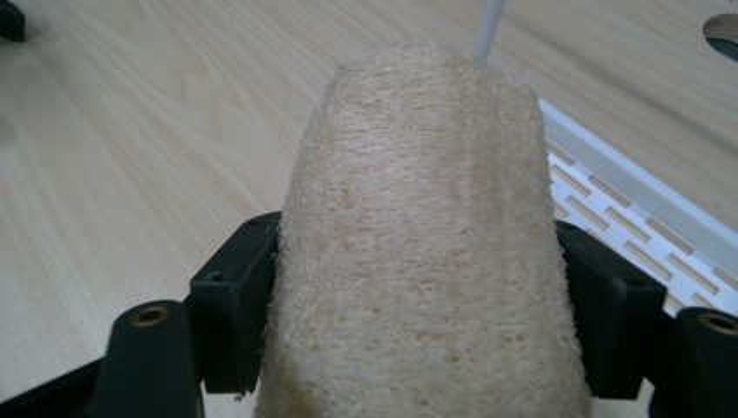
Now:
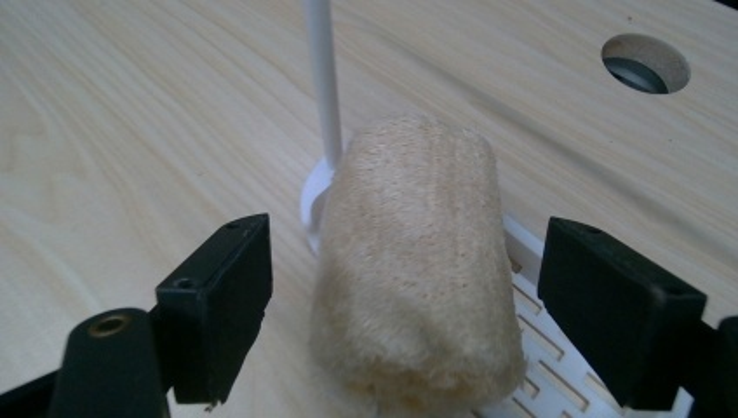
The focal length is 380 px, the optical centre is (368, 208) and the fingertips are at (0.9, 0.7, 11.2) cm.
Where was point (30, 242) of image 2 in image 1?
[202, 155]
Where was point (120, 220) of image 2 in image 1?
[274, 142]
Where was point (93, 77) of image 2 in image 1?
[242, 30]
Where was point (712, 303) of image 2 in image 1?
out of view
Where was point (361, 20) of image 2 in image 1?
out of view
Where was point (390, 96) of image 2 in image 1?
[502, 58]
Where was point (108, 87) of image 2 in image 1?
[256, 39]
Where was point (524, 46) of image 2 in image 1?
[625, 21]
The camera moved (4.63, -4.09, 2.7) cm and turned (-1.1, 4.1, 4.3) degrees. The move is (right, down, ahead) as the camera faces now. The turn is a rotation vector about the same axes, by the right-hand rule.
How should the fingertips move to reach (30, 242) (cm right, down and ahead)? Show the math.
In image 1: (202, 155)
Lens distortion: small
Without the rotation = (202, 155) rotated by (1.1, -4.1, -4.3) degrees = (164, 160)
Parallax in x = 164 - 30 = 134 px
Pixels from centre = 164 - 368 = -204 px
Depth = (focal length · move right - pixels from centre · move ahead) / parallax = (380 · 4.63 - (-204) · 2.7) / 134 = (1759.4 - (-550.8)) / 134 = 2310.2 / 134 = 17.2 cm
Right of the camera ≈ -15.5 cm
Down from the camera ≈ 1.6 cm
From the fingertips = (right, down, depth) - fingertips = (-15.5, 1.6, 17.2) - (0.9, 0.7, 11.2) = (-16.4, 0.9, 6.0) cm
Is that point where the fingertips would close? no
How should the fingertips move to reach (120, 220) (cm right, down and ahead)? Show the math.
In image 1: (274, 142)
Lens distortion: small
Without the rotation = (274, 142) rotated by (1.1, -4.1, -4.3) degrees = (239, 141)
Parallax in x = 239 - 120 = 119 px
Pixels from centre = 239 - 368 = -129 px
Depth = (focal length · move right - pixels from centre · move ahead) / parallax = (380 · 4.63 - (-129) · 2.7) / 119 = (1759.4 - (-348.3)) / 119 = 2107.7 / 119 = 17.7 cm
Right of the camera = (x - centre x) · depth / focal length = (120 - 368) · 17.7 / 380 = -11.6 cm
Down from the camera = (y - centre y) · depth / focal length = (220 - 208) · 17.7 / 380 = 0.6 cm
From the fingertips = (right, down, depth) - fingertips = (-11.6, 0.6, 17.7) - (0.9, 0.7, 11.2) = (-12.5, -0.1, 6.5) cm
Is that point where the fingertips would close? no
